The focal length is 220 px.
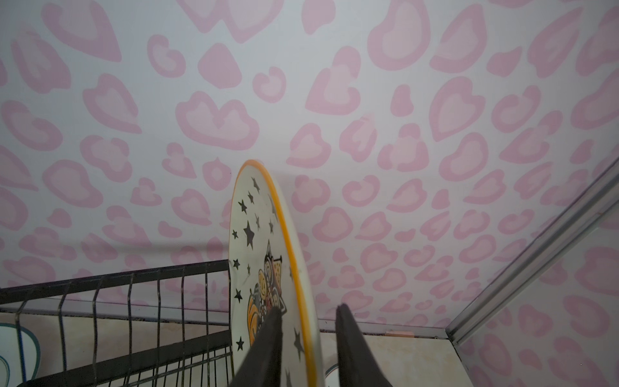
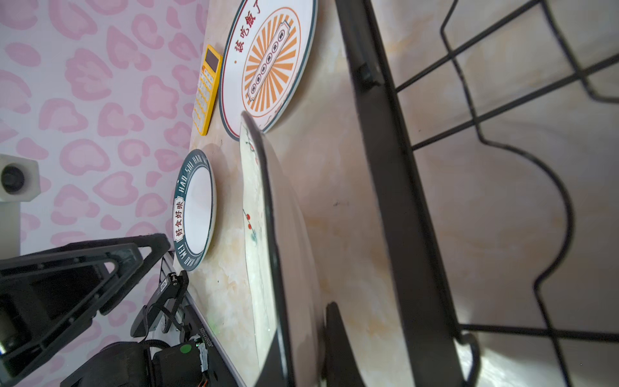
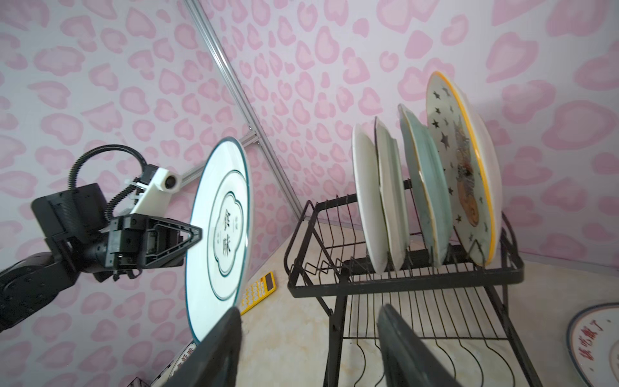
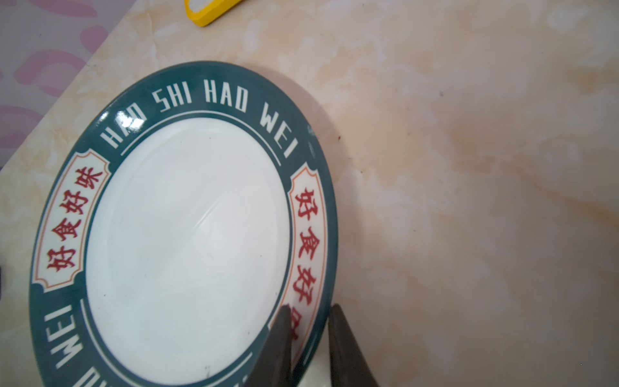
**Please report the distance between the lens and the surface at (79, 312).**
about 13.4 cm

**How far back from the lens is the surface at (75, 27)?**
about 24.6 cm

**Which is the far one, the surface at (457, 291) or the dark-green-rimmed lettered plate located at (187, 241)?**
the dark-green-rimmed lettered plate located at (187, 241)

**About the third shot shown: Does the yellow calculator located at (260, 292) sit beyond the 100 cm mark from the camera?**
no

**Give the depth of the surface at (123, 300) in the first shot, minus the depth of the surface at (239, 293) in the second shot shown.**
14.5 cm

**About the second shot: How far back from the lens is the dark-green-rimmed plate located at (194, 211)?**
about 41.4 cm

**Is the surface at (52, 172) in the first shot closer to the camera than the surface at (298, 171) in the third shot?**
yes

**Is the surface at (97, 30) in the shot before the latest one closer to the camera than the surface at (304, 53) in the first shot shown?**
no

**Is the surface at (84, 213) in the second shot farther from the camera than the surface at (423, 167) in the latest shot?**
yes

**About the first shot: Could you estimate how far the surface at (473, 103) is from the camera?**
about 28.6 cm

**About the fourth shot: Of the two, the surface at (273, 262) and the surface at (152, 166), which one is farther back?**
the surface at (152, 166)

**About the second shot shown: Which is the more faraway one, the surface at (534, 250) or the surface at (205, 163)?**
the surface at (205, 163)

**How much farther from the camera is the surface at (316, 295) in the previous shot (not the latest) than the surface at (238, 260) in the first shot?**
4.4 cm

